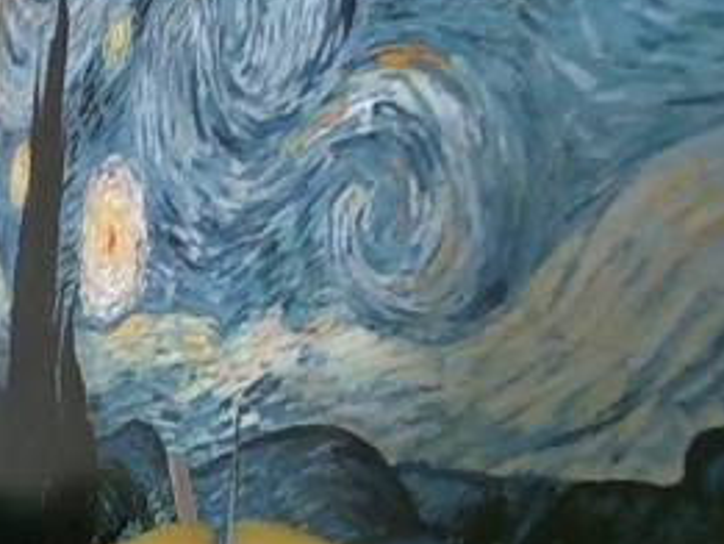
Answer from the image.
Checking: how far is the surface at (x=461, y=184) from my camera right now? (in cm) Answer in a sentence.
The surface at (x=461, y=184) has a depth from the camera of 10.0 centimeters.
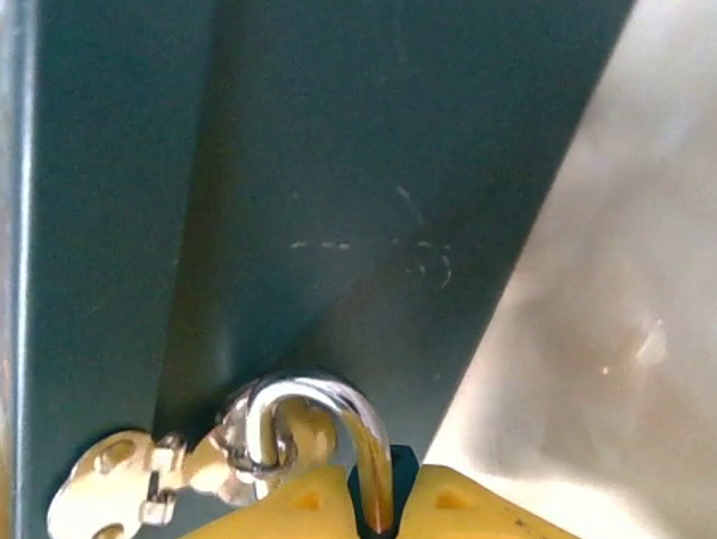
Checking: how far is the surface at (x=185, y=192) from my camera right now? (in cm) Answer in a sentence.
The surface at (x=185, y=192) has a depth from the camera of 6.6 centimeters.
